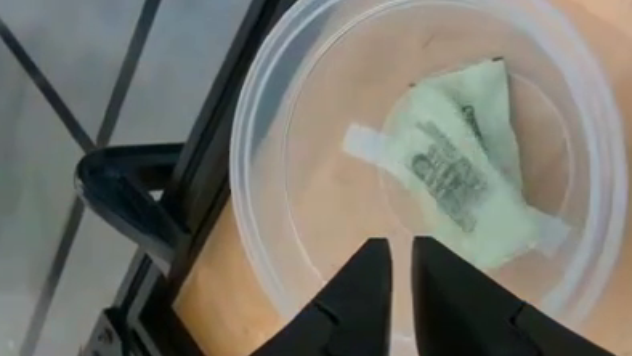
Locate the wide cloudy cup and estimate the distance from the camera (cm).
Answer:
[422, 170], 17.4 cm

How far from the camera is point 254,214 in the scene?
16.9 centimetres

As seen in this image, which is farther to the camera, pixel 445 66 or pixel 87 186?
pixel 87 186

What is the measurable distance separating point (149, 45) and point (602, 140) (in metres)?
1.73

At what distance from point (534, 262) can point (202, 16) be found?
1.49m

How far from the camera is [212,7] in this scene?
149.0 centimetres

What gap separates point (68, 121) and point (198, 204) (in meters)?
2.02

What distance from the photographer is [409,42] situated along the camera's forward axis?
186mm

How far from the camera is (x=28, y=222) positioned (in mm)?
2306

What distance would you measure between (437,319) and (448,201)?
91 mm

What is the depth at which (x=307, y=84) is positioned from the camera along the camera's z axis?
0.16 metres

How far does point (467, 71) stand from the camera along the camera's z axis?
165 mm

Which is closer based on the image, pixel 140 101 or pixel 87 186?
pixel 87 186

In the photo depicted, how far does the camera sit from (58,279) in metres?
2.17

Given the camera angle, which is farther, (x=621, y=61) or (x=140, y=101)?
(x=140, y=101)

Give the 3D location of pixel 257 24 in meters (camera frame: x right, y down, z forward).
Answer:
(-0.024, -0.063, 0.216)

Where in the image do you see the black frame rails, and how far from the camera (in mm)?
(141, 186), 255 mm

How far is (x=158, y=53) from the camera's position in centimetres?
165.7

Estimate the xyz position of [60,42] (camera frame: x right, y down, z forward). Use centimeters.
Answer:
(-99.7, -53.0, 205.8)
